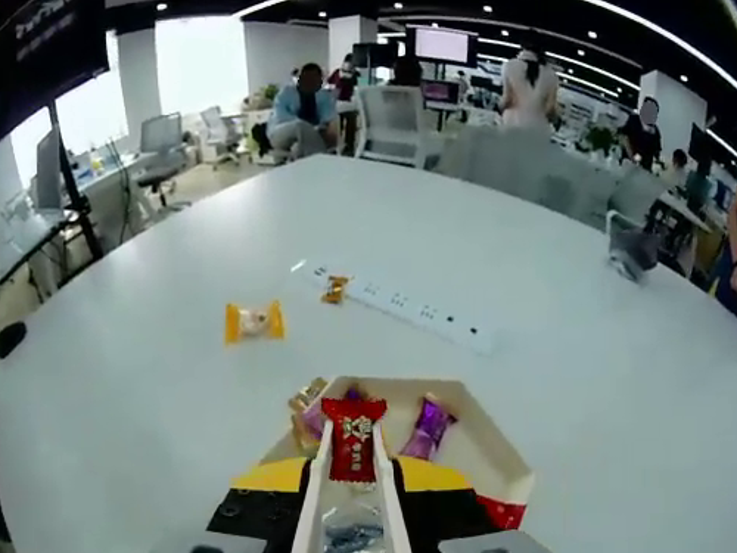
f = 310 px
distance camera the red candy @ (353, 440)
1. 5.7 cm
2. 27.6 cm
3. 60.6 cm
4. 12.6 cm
4
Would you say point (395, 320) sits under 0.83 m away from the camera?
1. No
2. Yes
2
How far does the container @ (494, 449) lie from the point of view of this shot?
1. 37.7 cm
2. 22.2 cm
2
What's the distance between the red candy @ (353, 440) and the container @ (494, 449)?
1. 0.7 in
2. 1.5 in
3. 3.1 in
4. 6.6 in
4
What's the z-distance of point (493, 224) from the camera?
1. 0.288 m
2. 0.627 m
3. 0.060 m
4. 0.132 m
2
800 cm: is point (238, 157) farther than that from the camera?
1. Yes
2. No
2
